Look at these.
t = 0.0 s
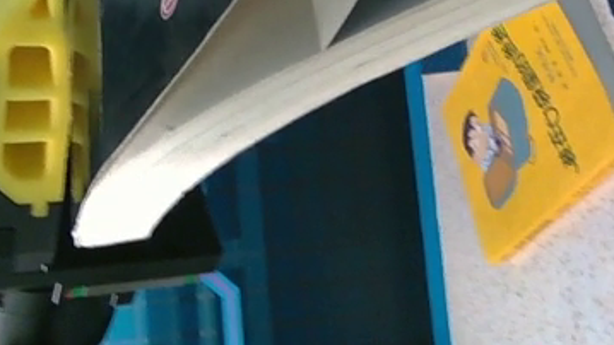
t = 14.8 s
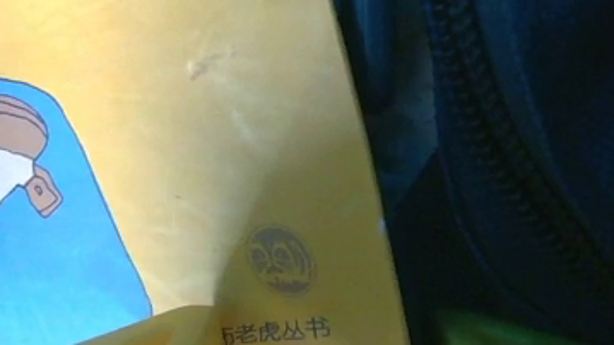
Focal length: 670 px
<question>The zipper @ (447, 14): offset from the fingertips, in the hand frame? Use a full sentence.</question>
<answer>In the end effector's own frame, reaching the zipper @ (447, 14) takes a move of 1.2 cm right, 4.9 cm up and 0.4 cm back.</answer>
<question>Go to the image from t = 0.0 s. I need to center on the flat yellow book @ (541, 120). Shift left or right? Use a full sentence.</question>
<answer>Compared with the jaws, the flat yellow book @ (541, 120) is off to the right.</answer>
